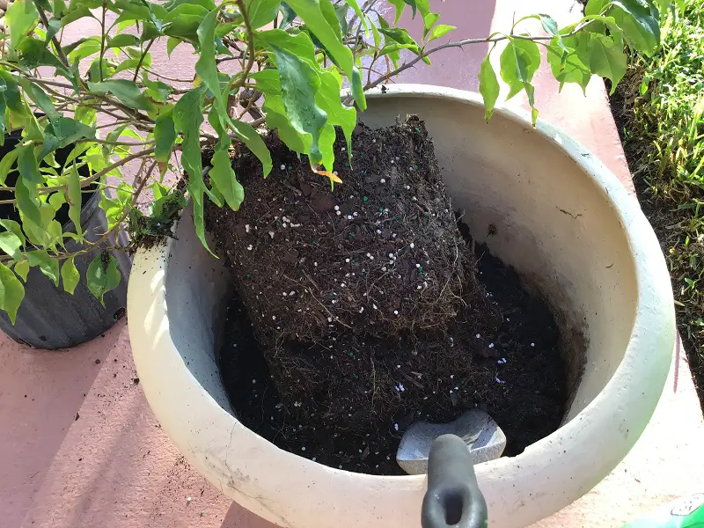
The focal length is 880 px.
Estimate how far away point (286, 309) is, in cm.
71.1
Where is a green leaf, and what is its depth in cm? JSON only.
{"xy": [192, 153], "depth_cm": 51.7}
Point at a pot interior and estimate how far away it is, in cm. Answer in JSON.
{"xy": [521, 238], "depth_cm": 82.1}
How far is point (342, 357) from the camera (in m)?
0.730
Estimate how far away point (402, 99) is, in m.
0.779
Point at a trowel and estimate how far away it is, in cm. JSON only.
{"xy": [463, 428], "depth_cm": 74.0}
